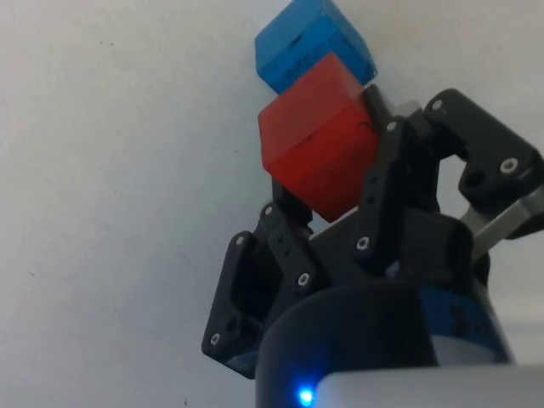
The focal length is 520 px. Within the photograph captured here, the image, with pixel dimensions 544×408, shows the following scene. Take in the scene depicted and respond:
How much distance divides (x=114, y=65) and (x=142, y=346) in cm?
30.3

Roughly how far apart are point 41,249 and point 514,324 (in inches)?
17.78

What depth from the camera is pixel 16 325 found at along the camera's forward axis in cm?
50.1

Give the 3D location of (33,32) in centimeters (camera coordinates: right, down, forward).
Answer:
(-14.8, -11.1, 32.1)

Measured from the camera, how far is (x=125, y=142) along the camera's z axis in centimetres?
37.3

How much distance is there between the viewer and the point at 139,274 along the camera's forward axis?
461mm

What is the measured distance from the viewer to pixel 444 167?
0.40 m

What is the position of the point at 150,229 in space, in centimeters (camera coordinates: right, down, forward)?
(-10.1, 1.3, 42.6)

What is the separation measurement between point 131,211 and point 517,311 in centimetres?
37.7

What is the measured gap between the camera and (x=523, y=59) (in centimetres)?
34.0

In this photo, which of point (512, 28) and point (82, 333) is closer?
point (512, 28)

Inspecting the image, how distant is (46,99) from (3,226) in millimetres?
130

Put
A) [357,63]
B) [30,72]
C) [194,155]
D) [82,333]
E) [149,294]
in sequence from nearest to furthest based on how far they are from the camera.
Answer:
[357,63], [30,72], [194,155], [149,294], [82,333]

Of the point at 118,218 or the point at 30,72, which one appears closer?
the point at 30,72

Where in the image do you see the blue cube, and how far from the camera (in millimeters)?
(313, 44), 277 millimeters

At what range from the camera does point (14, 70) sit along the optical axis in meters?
0.34

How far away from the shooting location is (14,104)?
1.154ft

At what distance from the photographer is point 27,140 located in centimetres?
37.0
